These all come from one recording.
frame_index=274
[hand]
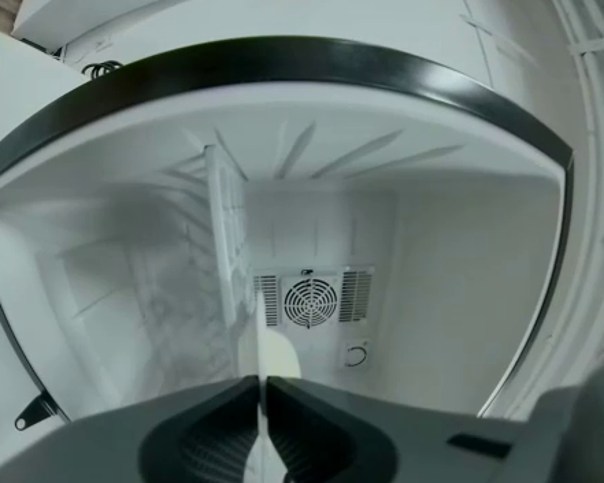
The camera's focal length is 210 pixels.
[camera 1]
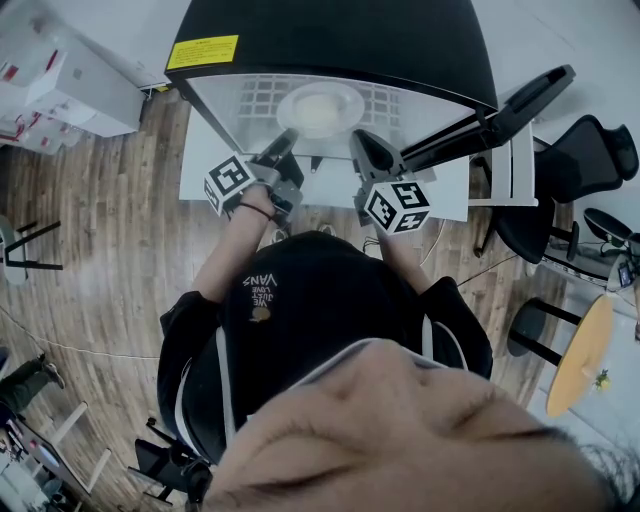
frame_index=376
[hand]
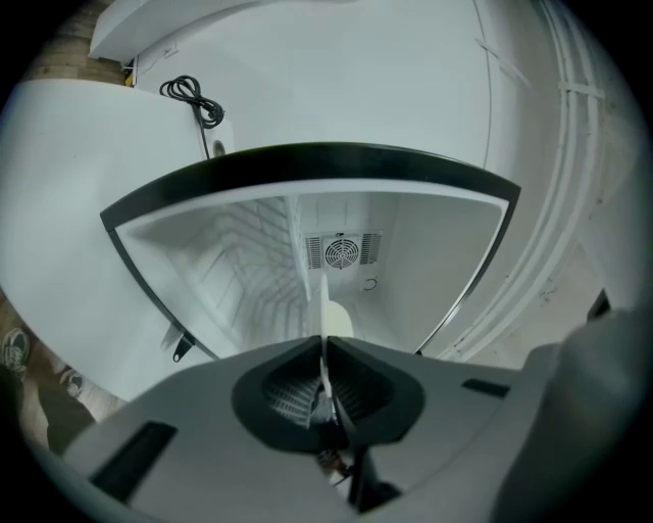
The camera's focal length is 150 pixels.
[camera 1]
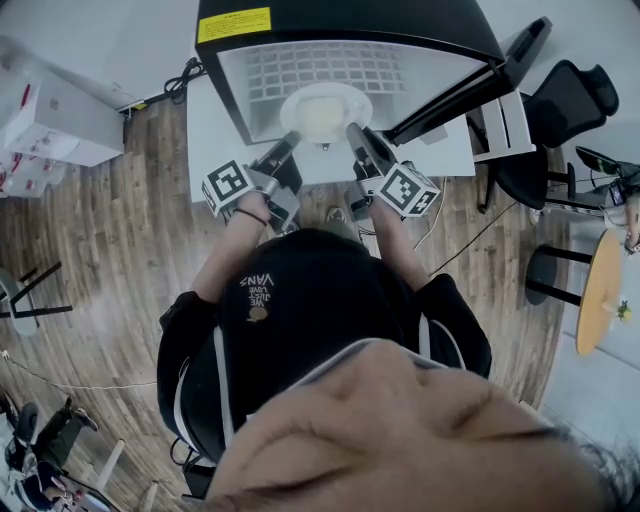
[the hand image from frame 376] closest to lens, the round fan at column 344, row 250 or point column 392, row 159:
Point column 392, row 159
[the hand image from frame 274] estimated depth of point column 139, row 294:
0.223 m
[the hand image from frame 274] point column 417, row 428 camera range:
0.044 m
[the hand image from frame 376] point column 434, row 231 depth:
0.227 m
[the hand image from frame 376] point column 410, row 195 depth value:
0.266 m
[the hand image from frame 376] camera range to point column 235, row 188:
0.081 m
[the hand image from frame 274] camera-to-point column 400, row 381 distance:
0.265 m
